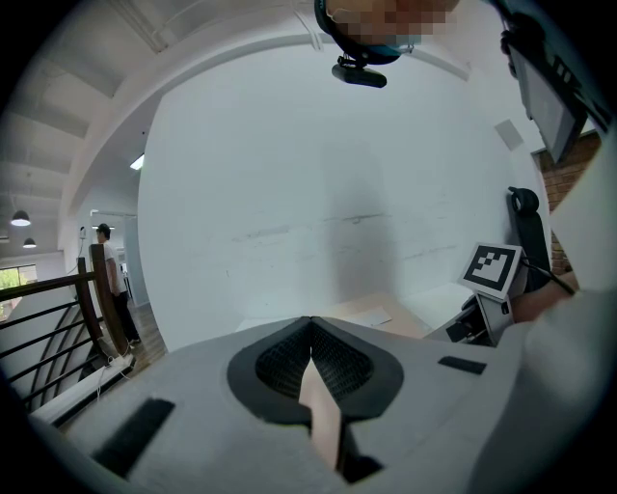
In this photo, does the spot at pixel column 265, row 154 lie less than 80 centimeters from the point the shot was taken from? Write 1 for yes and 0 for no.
1
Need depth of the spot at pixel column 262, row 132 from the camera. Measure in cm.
44
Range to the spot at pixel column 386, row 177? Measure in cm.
44
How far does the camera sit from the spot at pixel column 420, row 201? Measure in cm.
44
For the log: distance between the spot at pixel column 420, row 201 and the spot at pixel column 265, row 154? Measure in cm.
58
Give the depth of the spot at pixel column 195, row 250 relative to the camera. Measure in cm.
47
